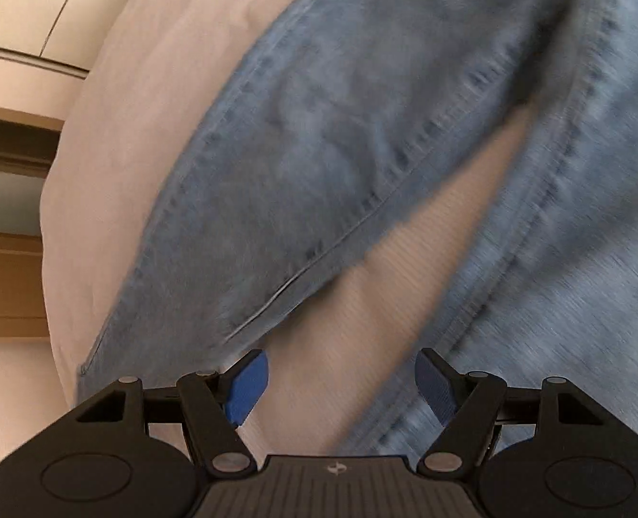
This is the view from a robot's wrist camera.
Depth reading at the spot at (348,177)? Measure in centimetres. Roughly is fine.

21

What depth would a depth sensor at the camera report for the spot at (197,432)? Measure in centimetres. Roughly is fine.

6

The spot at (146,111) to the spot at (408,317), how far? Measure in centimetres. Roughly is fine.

39

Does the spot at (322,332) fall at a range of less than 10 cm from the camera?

no

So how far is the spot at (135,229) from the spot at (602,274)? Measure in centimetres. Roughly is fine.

41

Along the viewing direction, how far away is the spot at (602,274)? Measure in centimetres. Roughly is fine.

12

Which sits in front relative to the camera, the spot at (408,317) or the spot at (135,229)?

spot at (408,317)

